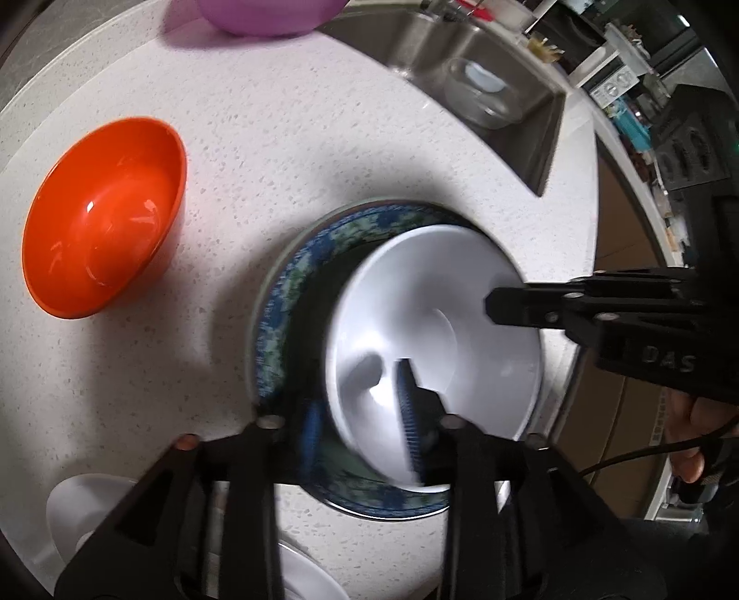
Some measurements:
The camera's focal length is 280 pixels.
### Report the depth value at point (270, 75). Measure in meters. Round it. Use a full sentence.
Point (270, 75) has a depth from the camera of 0.16 meters.

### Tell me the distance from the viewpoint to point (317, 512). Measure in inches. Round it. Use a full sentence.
The range from the camera to point (317, 512) is 4 inches.

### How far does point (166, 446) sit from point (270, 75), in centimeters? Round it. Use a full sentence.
A string stretched from point (270, 75) to point (166, 446) would measure 25 centimeters.

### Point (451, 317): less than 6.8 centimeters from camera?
no

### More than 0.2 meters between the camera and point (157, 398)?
no

